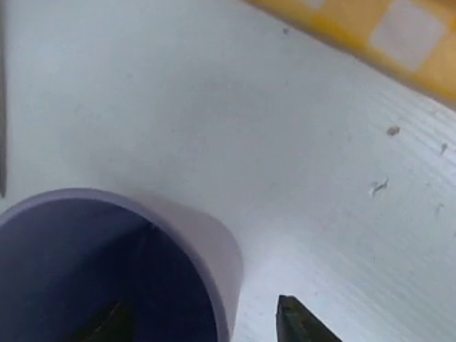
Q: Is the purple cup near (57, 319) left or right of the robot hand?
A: left
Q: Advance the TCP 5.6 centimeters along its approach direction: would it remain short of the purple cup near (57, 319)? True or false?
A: false
